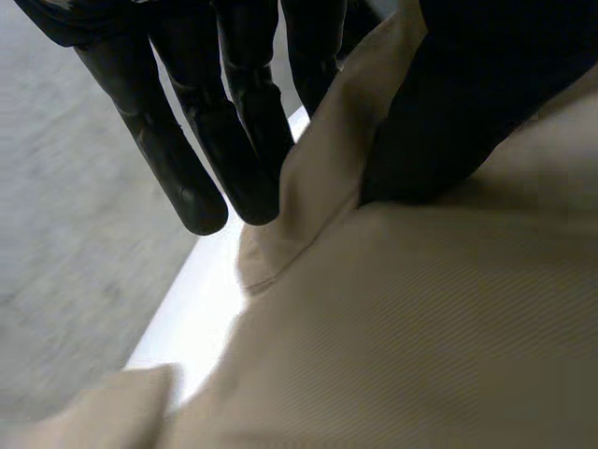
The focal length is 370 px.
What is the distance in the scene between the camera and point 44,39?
64.9 cm

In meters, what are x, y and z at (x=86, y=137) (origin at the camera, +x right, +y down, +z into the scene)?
(-0.366, -0.155, 0.624)

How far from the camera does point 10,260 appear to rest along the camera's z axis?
1.552 ft

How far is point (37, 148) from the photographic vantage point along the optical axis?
1.836ft

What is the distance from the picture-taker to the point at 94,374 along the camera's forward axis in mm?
480

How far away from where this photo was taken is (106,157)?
63.5cm

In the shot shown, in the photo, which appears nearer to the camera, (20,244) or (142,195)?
(20,244)

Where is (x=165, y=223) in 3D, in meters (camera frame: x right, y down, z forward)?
(-0.241, -0.008, 0.658)

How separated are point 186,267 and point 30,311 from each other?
0.222 meters

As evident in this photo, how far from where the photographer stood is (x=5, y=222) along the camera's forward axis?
0.488 m

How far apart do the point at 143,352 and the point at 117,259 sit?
164mm

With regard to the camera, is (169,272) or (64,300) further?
(169,272)

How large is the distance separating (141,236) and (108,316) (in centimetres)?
14.6

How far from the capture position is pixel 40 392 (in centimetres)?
43.5

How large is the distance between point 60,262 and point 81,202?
0.106 metres

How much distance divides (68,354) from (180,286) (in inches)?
6.50

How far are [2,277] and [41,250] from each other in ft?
0.186

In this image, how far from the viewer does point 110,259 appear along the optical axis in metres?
0.562

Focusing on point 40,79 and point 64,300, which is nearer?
point 64,300

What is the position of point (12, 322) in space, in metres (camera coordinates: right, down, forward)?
(-0.353, 0.116, 0.447)

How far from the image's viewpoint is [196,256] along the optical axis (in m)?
0.611
